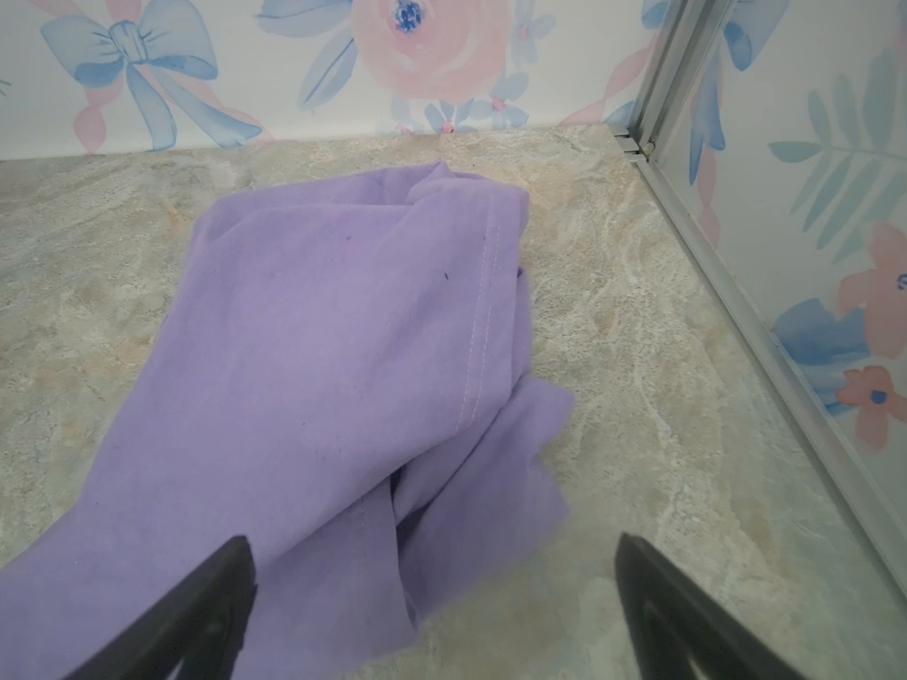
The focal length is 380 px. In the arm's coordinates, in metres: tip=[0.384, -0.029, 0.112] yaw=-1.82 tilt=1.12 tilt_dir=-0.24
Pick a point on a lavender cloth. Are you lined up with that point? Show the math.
Lavender cloth: at (338, 364)
Where the gripper would land, going straight down: (435, 593)
Offset right in the picture ≈ -0.041 m
Offset up in the picture ≈ 0.074 m
Picture right, in the arm's axes = (cos(yaw), sin(yaw)) = (cos(-1.82), sin(-1.82)) = (-0.247, -0.969)
Picture up, in the arm's axes = (-sin(yaw), cos(yaw)) = (0.969, -0.247)
Move = offset right · picture right + offset up · picture up = -0.041 · (-0.247, -0.969) + 0.074 · (0.969, -0.247) = (0.082, 0.021) m
New position = tip + move = (0.384, -0.029) + (0.082, 0.021) = (0.466, -0.008) m
Length of the move = √(0.082² + 0.021²) = 0.085 m
Lined up (within 0.02 m)? 0.085 ≥ 0.02, so no
